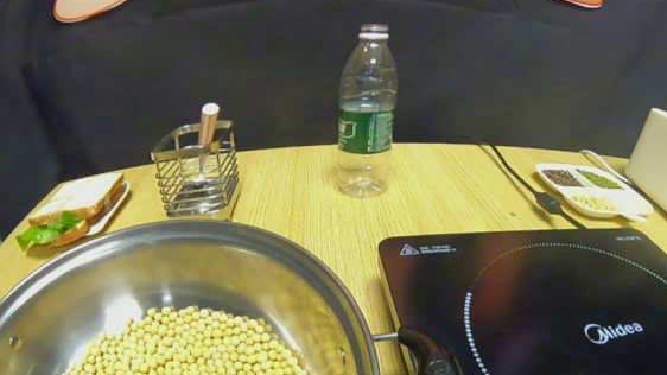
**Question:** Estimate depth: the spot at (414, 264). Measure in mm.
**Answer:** 243 mm

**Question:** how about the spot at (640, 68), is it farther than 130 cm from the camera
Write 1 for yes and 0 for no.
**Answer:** 0

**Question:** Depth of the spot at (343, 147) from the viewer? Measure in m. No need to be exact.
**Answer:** 0.44 m

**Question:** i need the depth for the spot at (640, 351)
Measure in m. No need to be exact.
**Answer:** 0.15 m

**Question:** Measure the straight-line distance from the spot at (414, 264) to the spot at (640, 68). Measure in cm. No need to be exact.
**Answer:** 71 cm

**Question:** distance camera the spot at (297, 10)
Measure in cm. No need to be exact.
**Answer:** 58 cm

